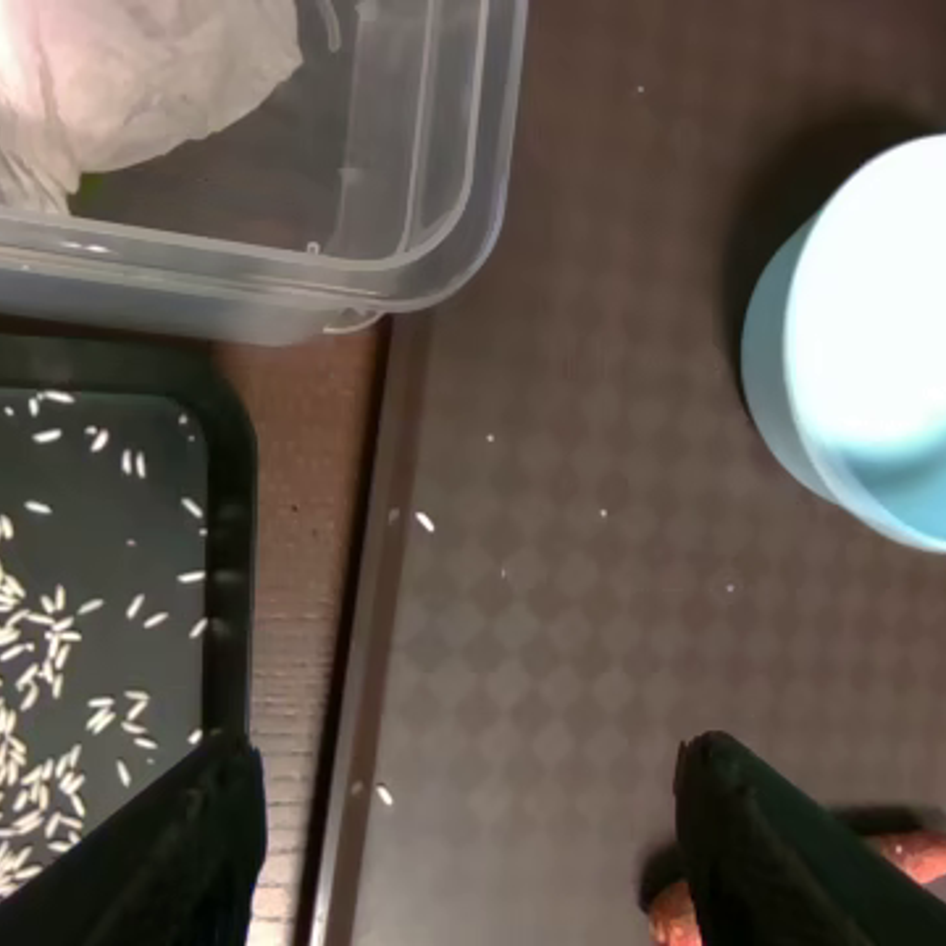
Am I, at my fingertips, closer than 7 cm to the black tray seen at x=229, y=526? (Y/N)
N
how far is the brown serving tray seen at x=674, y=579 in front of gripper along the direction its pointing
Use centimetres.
16.1 cm forward.
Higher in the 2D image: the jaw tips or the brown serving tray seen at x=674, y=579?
The brown serving tray seen at x=674, y=579 is higher in the 2D image.
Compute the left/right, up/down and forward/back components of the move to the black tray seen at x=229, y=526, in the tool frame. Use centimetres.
It's 6.3 cm left, 4.2 cm down and 13.0 cm forward in the gripper's frame.
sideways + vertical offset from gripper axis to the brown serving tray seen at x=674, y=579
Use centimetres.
Go 6.7 cm right and 7.9 cm down.
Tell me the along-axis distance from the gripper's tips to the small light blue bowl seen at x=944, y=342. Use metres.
Something like 0.199 m.
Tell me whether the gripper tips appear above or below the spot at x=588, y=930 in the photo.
In the photo, the gripper tips are above the spot at x=588, y=930.
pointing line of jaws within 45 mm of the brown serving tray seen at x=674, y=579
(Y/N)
N
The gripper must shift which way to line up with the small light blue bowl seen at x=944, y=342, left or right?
I'm going with right.
